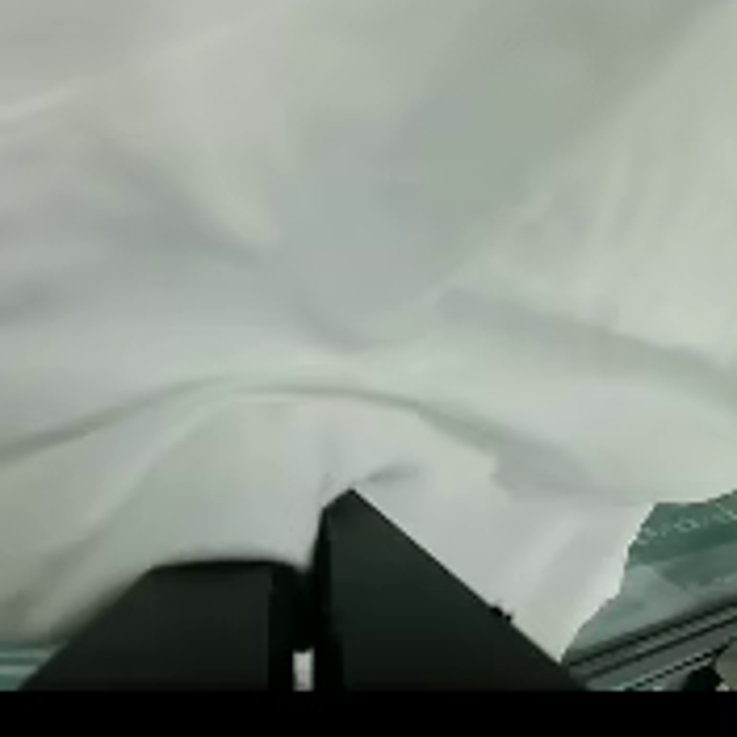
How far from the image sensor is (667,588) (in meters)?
0.429

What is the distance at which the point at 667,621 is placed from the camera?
1.509ft

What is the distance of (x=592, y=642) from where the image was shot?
41.5 cm

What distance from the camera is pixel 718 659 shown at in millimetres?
507

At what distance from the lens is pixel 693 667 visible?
1.612 ft

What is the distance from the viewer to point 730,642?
1.681ft
